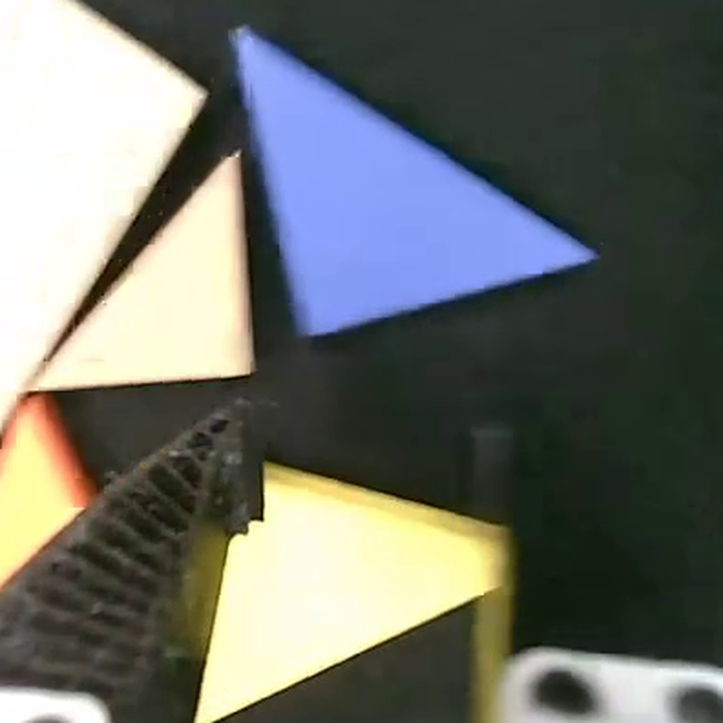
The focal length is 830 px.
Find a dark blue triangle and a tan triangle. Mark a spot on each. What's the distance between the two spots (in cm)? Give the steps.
Dark blue triangle: pixel (375, 205), depth ≈ 13.1 cm
Tan triangle: pixel (176, 305), depth ≈ 13.4 cm
Gap across the image ≈ 3.6 cm
Depth gap = 13.4 - 13.1 = 0.3 cm
Straight-line distance = sqrt(gap across the image^2 + depth gap^2) = sqrt(3.6^2 + 0.3^2) = 3.6 cm
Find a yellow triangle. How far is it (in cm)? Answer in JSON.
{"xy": [338, 579], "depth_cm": 15.2}
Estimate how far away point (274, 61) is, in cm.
12.5
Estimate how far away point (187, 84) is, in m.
0.123
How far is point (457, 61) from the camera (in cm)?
13.5
